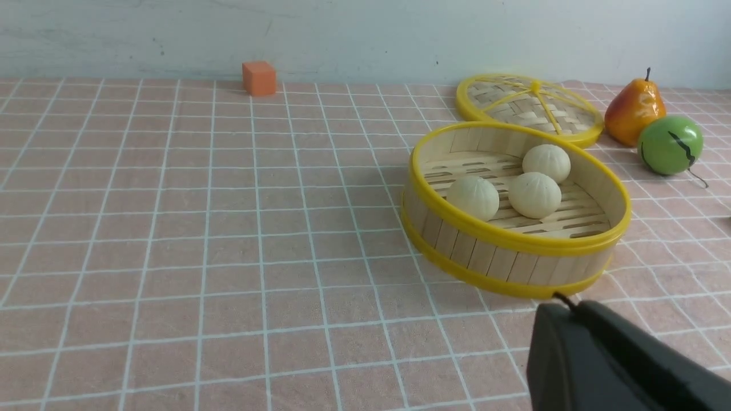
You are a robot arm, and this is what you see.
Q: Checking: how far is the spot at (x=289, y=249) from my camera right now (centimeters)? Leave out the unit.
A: 48.2
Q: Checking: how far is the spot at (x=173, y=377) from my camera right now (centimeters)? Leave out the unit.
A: 36.5
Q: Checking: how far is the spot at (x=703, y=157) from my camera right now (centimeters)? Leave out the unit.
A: 78.0
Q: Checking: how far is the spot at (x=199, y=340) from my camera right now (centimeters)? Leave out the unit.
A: 39.1
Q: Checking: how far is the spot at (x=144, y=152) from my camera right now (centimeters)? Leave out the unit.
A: 57.6
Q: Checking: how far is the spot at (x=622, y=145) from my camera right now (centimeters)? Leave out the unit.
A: 75.7
